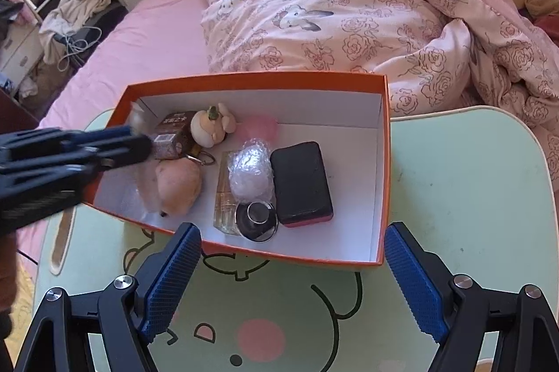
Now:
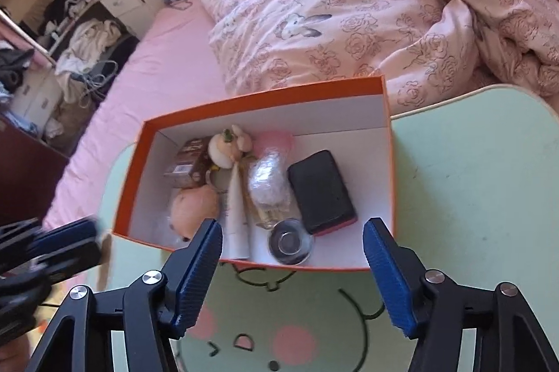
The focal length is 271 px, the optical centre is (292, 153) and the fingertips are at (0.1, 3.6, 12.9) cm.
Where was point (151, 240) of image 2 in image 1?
[116, 211]
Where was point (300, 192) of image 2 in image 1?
[279, 179]
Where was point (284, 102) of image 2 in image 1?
[277, 87]
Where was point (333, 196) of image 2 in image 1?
[313, 188]
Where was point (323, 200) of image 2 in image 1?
[303, 191]
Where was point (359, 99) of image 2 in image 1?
[356, 95]
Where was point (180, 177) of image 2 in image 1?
[161, 146]
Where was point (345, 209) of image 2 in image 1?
[323, 204]
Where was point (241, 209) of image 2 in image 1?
[216, 191]
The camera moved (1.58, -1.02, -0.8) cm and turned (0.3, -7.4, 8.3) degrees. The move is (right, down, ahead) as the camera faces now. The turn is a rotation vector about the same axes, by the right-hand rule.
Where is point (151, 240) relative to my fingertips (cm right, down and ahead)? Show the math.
Same point in image 1: (116, 211)
Lens distortion: too large to triangulate
Depth ≈ 24.9 cm
Right of the camera ≈ -15.0 cm
Down from the camera ≈ 9.3 cm
From the fingertips = (right, down, depth) - fingertips = (-15.0, 9.3, 24.9) - (0.1, 3.6, 12.9) = (-15.1, 5.7, 12.0) cm
Between the fingers? no
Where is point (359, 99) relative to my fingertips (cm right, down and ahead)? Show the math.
Same point in image 1: (356, 95)
Lens distortion: small
Without the rotation = (356, 95) rotated by (-0.3, 7.4, -8.3) degrees = (385, 83)
Disparity in x = 385 - 359 = 26 px
Pixels from centre = 385 - 292 = 93 px
Depth = (focal length · move right - pixels from centre · move ahead) / disparity = (271 · 1.58 - 93 · (-0.8)) / 26 = (428.18 - (-74.4)) / 26 = 502.58 / 26 = 19.3 cm
Right of the camera ≈ 4.9 cm
Down from the camera ≈ -4.0 cm
From the fingertips = (right, down, depth) - fingertips = (4.9, -4.0, 19.3) - (0.1, 3.6, 12.9) = (4.8, -7.6, 6.4) cm
Between the fingers? no
